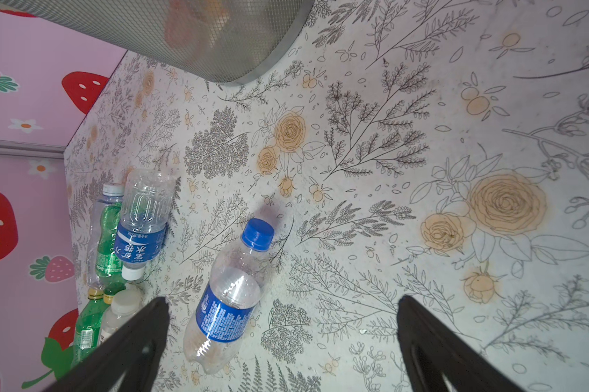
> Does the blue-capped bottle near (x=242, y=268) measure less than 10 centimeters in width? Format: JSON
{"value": true}
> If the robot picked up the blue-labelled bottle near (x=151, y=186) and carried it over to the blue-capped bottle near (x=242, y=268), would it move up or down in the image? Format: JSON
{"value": "down"}
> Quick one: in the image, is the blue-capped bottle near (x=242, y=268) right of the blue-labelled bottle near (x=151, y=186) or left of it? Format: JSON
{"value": "right"}
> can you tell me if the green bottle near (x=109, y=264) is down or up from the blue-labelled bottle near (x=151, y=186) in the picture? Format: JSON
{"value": "down"}
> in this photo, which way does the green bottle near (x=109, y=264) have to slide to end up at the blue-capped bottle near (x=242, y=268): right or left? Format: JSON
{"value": "right"}
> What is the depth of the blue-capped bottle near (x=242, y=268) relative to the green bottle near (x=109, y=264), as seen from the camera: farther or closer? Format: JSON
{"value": "closer"}
